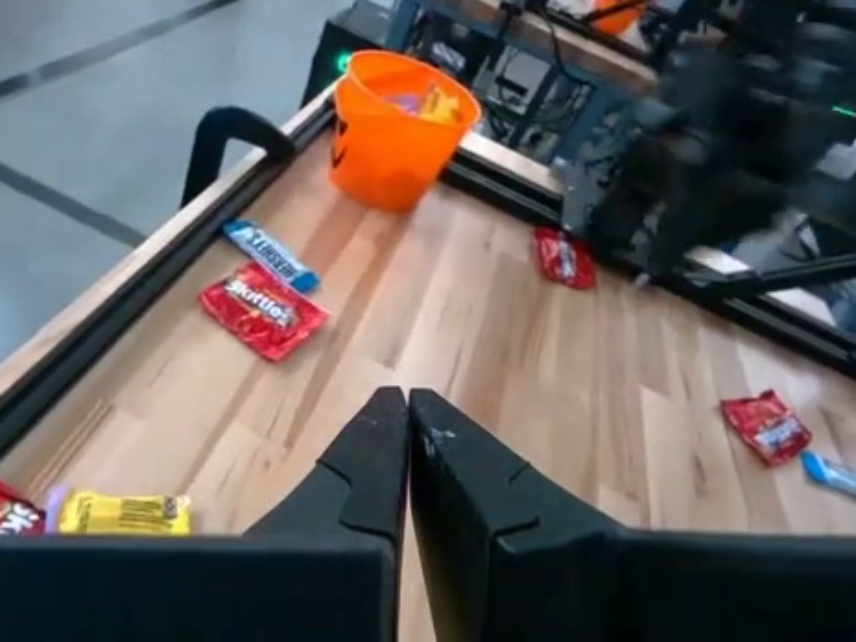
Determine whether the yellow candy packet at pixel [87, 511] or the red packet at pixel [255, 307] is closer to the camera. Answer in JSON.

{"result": "yellow candy packet"}

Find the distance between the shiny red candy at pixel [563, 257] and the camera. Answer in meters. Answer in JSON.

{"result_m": 0.673}

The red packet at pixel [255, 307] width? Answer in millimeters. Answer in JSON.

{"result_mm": 81}

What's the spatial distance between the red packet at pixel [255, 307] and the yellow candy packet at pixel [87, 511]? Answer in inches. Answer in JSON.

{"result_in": 7.8}

